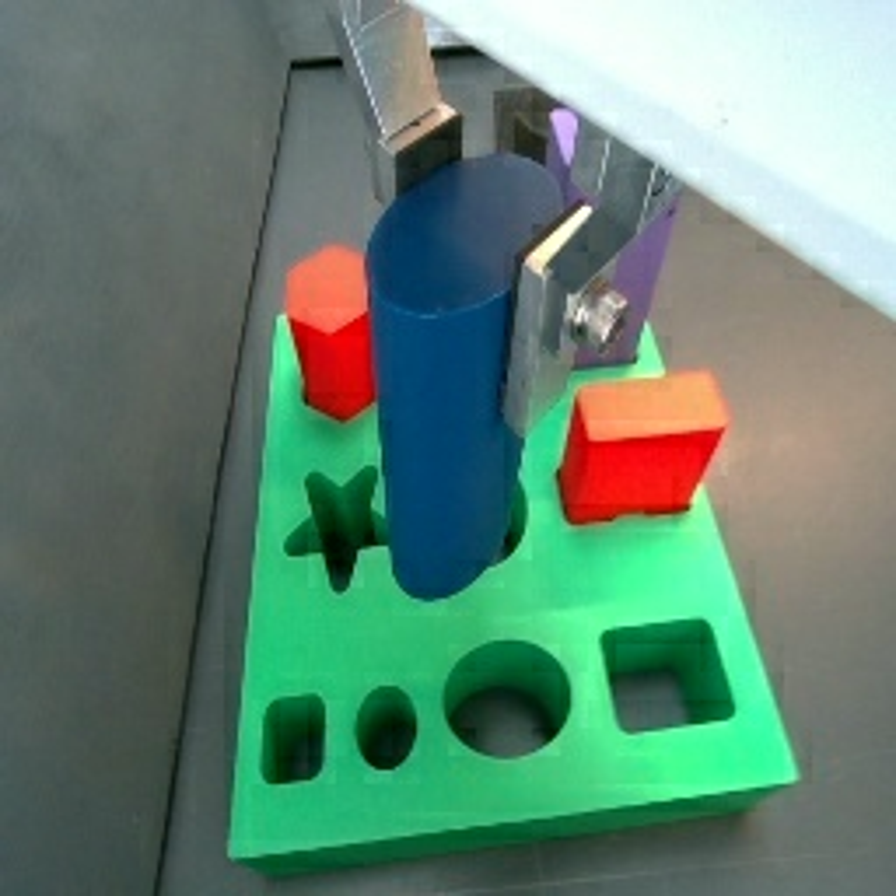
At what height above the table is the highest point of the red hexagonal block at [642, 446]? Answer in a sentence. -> Measured up from the table, the highest point of the red hexagonal block at [642, 446] is at 0.103 metres.
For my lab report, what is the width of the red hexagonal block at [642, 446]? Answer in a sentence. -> Measured across, the red hexagonal block at [642, 446] comes to 0.066 metres.
